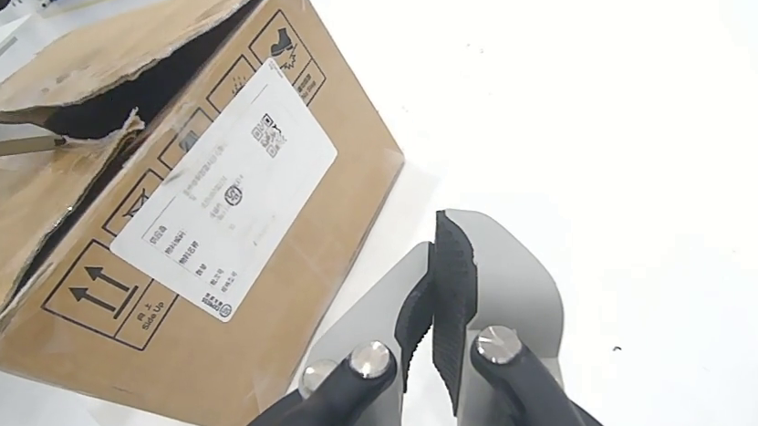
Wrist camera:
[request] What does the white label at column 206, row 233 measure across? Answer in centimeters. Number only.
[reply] 6.9
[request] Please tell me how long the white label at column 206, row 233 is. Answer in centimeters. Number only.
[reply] 12.5
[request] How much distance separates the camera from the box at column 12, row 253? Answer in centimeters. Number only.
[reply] 17.5
